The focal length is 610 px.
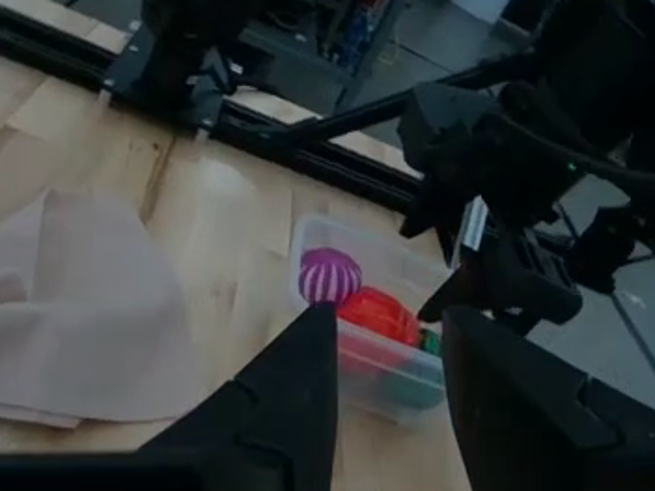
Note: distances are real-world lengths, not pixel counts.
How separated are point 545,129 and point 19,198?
39.4 cm

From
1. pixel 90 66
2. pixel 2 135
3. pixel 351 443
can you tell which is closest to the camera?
pixel 351 443

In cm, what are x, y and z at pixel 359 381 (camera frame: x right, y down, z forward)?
(2.3, 9.9, 44.3)

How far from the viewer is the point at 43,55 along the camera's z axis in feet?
2.054

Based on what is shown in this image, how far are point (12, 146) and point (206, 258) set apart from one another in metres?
0.194

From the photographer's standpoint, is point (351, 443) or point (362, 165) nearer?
point (351, 443)

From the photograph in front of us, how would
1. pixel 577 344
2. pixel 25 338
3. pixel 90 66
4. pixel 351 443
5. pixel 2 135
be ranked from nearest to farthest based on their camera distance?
pixel 25 338 < pixel 351 443 < pixel 2 135 < pixel 90 66 < pixel 577 344

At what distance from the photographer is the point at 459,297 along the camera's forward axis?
0.360 m

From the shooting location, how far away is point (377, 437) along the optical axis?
1.484 feet

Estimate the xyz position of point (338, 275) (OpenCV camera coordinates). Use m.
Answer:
(0.008, 0.022, 0.454)

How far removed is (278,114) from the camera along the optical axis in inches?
31.03

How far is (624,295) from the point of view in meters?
2.944

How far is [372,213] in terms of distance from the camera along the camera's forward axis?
71.5cm

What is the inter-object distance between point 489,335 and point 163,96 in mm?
616

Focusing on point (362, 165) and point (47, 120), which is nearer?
point (47, 120)

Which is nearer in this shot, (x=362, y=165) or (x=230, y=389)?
(x=230, y=389)

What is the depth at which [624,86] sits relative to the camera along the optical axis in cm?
30.8

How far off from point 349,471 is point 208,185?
0.317 meters

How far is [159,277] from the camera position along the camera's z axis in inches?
18.72

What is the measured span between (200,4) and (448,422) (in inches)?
17.20

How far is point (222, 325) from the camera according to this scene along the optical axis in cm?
46.9

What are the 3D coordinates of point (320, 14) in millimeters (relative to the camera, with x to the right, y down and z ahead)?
(-42, -1316, 3402)

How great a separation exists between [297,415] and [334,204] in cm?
62.8
